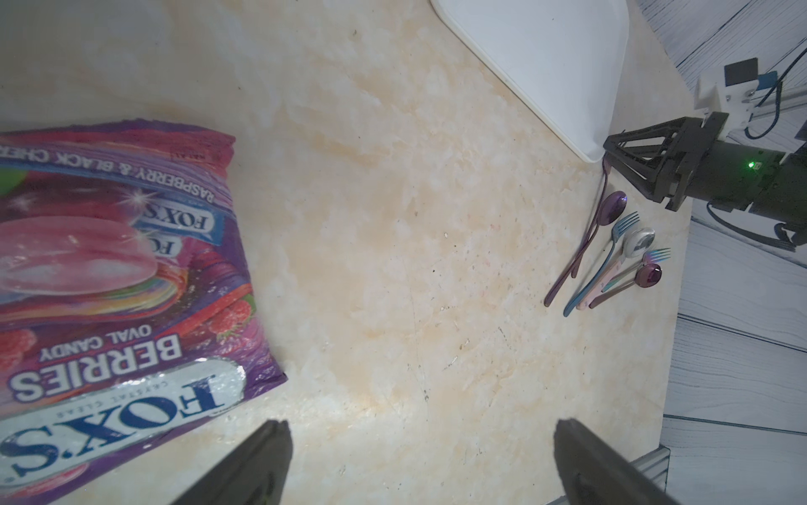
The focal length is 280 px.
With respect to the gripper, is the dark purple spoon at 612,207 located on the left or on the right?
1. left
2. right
2.
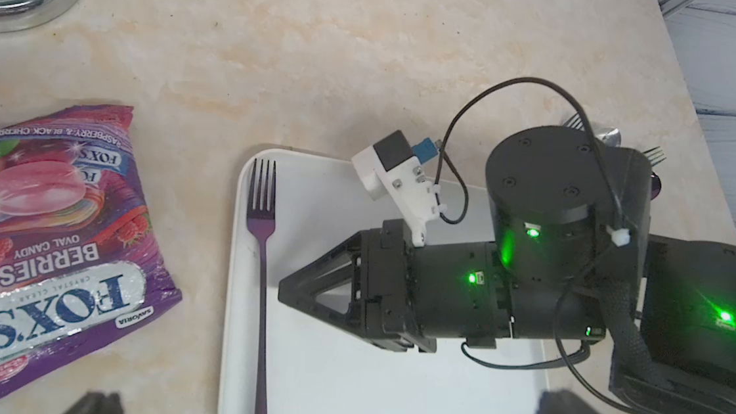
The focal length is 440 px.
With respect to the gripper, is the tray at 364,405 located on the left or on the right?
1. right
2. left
1.
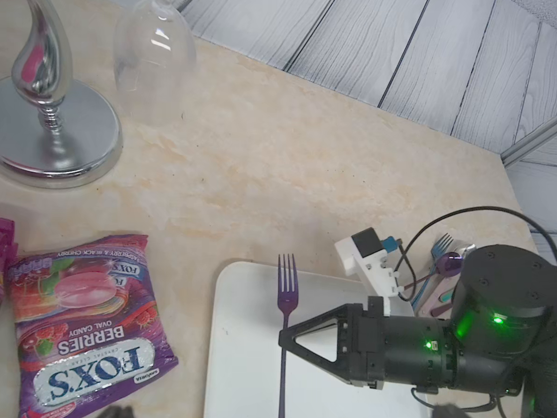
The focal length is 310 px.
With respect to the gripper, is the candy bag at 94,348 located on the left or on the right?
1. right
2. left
2.
